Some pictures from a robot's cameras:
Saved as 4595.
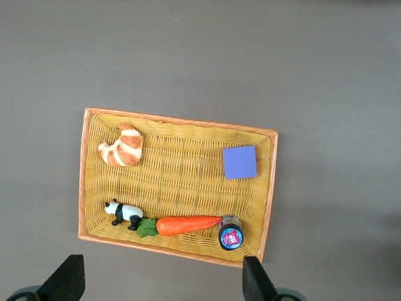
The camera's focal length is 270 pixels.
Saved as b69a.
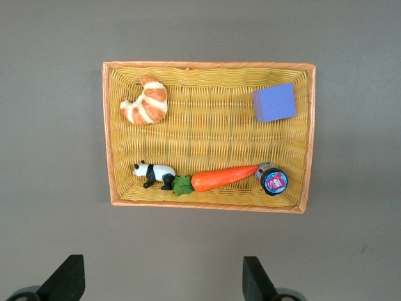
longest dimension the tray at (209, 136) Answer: 39.7 cm
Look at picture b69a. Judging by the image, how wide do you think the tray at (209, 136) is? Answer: 27.8 cm
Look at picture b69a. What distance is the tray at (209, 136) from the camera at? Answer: 57.6 cm
